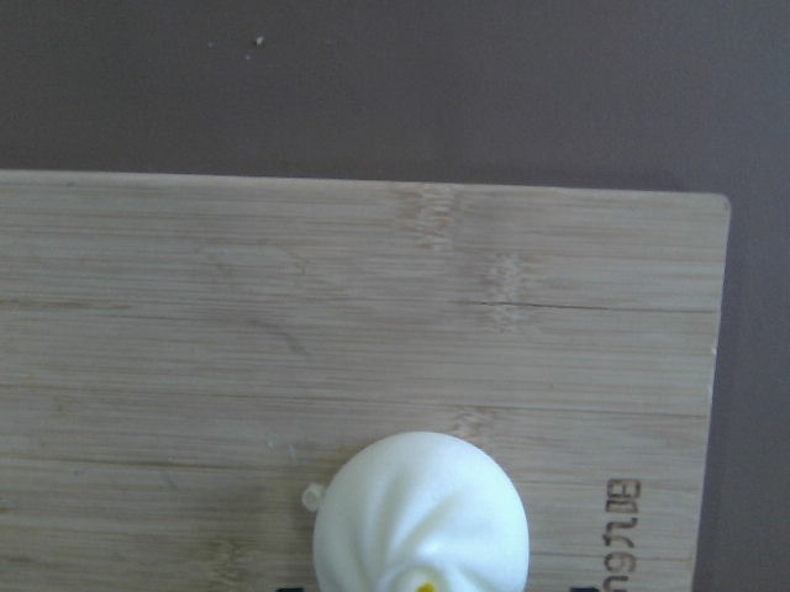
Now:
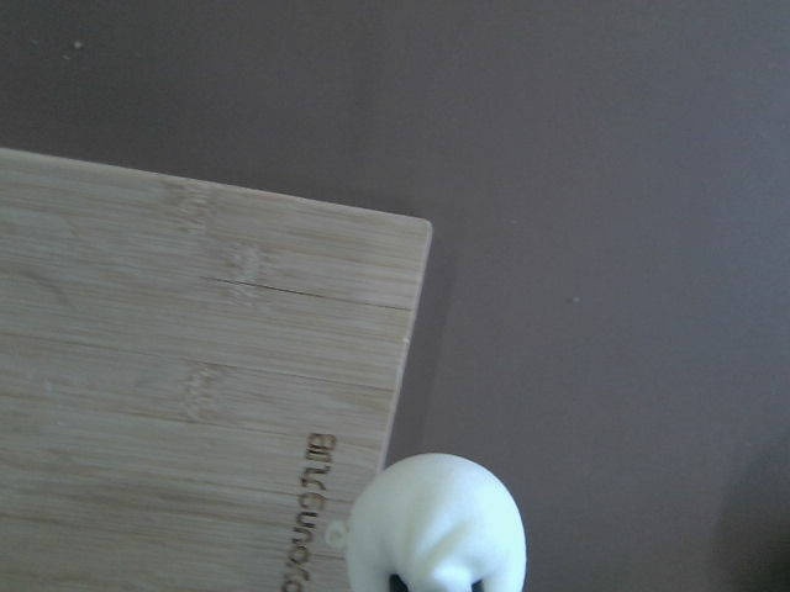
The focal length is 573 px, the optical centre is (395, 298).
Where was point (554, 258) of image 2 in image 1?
out of view
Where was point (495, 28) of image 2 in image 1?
out of view
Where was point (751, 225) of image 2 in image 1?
out of view
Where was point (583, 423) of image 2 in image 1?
out of view
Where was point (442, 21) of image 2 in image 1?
out of view
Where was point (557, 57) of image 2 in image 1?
out of view
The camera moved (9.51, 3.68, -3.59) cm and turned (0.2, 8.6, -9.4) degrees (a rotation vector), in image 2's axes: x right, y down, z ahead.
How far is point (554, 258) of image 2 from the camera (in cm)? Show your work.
In image 1: out of view, so can't triangulate
Estimated depth ~ 24.2 cm
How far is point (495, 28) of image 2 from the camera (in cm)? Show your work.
In image 1: out of view, so can't triangulate
Estimated depth ~ 23.2 cm
